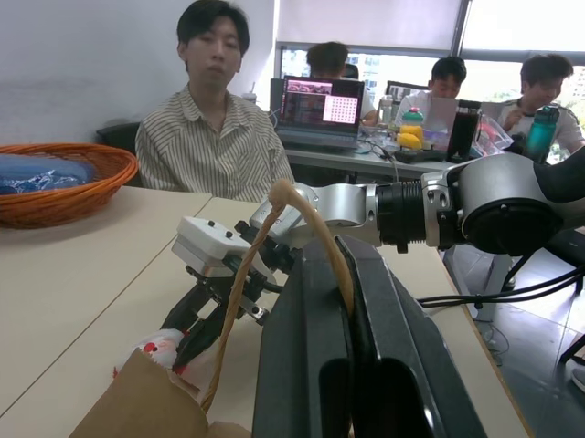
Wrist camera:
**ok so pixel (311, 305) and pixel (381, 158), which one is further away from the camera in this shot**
My answer is pixel (381, 158).

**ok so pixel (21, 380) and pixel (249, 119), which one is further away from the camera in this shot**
My answer is pixel (249, 119).

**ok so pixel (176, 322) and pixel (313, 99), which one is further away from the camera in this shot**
My answer is pixel (313, 99).

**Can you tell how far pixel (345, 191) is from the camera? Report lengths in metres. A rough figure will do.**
Depth: 0.32 metres.

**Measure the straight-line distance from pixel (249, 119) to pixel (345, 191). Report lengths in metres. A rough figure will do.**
Just about 0.73 metres.

